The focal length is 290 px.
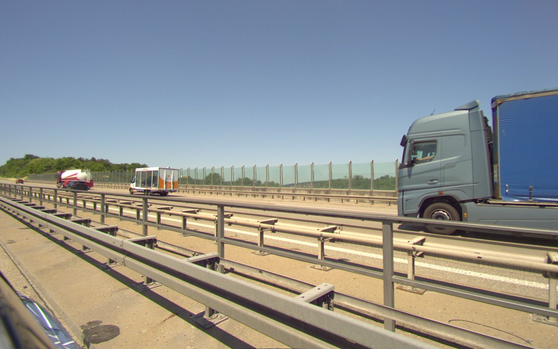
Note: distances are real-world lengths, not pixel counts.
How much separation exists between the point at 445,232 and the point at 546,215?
2.52 m

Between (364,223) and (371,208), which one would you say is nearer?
(364,223)

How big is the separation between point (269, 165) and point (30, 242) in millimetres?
26113

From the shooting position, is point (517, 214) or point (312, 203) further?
point (312, 203)

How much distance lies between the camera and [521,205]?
7.97 meters

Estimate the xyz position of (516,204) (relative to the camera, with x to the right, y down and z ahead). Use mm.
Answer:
(7056, 878, 8456)

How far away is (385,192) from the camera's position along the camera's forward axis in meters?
23.0

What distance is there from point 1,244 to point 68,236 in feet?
4.82

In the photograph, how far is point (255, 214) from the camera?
14.3 metres

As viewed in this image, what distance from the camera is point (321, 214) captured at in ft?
49.2

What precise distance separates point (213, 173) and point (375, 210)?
24469 millimetres

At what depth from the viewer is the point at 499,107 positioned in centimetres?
821

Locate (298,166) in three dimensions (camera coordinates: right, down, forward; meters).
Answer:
(2.46, -0.68, 29.32)

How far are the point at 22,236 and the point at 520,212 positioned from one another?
12.7 meters

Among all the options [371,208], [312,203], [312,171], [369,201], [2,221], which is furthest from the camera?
[312,171]

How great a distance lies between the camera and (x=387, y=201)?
2172 centimetres

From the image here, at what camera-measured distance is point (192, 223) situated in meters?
10.1

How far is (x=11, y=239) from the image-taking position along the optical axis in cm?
670

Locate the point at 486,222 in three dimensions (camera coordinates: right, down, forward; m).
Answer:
(6.08, 1.38, 8.33)

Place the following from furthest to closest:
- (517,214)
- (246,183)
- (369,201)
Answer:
(246,183)
(369,201)
(517,214)

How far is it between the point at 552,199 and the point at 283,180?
948 inches

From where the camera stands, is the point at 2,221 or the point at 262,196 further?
the point at 262,196

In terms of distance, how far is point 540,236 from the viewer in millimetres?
7511
